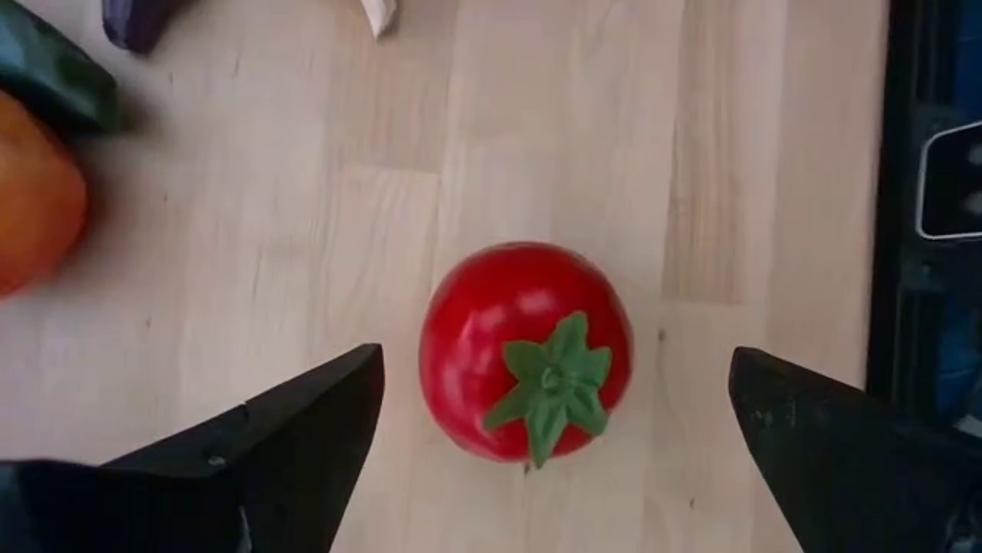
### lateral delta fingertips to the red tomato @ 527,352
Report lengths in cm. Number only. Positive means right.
-0.2

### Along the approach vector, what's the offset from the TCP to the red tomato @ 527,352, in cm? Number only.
2.3

